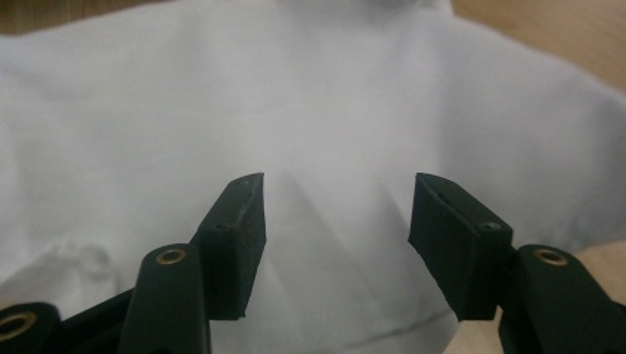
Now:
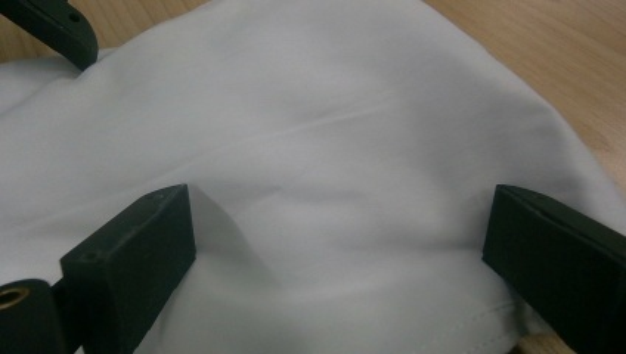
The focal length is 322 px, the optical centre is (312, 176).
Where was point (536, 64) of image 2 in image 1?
[611, 61]
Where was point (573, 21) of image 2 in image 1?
out of view
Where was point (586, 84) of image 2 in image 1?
out of view
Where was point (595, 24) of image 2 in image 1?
out of view
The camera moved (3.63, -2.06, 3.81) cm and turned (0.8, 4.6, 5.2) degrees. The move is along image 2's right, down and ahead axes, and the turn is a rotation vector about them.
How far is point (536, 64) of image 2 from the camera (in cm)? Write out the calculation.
Match in image 1: (611, 61)
Lens distortion: small
Without the rotation = (611, 61) rotated by (-0.8, -4.6, -5.2) degrees = (554, 50)
Parallax in x = 554 − 536 = 18 px
Pixels from centre = 554 − 312 = 242 px
Depth = (focal length × move right − pixels from centre × move ahead) / parallax = (322 × 3.63 − 242 × 3.81) / 18 = (1168.86 − 922.02) / 18 = 246.84 / 18 = 13.7 cm
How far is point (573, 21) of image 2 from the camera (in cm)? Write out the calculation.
Match in image 1: out of view, so can't triangulate
Depth by eye ≈ 15.4 cm
